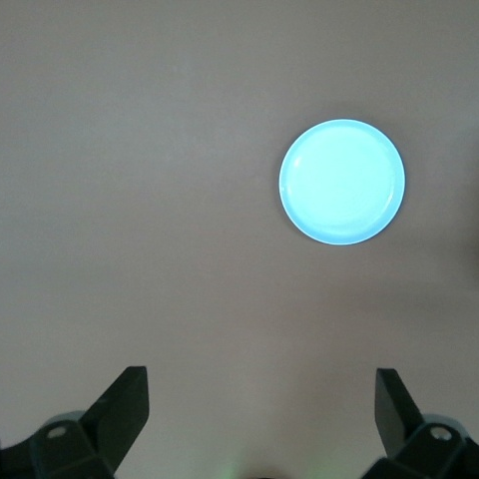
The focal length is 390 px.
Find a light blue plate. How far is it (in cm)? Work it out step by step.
Pixel: (343, 170)
Opposite edges: (297, 226), (386, 137)
Size in the image = √((386 − 297)² + (226 − 137)²) = 126 px
Actual size ≈ 18.6 cm
Distance = focal length × actual size / size in the image = 390 × 18.6 / 126 = 57.6 cm
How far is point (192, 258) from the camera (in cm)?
63.3
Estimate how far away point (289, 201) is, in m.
0.597
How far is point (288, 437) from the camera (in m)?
0.672
